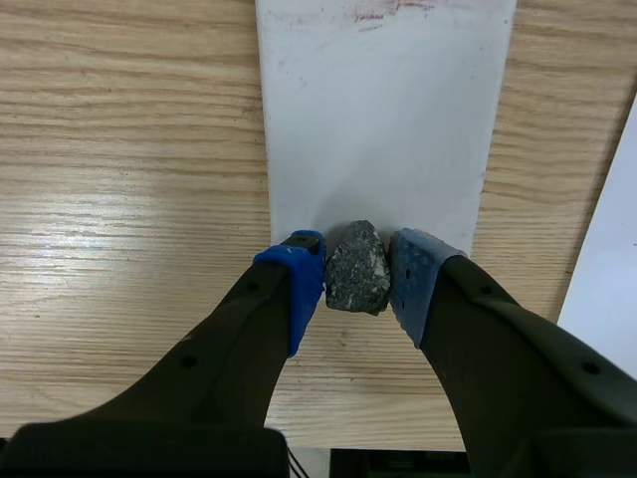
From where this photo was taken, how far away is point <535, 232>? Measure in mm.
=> about 129mm
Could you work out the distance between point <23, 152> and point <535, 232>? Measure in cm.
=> about 16.5cm
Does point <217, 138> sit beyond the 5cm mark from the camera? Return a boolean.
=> true
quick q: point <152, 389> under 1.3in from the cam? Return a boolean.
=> false
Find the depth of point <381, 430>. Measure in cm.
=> about 17.5cm
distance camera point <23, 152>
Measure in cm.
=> about 11.9cm
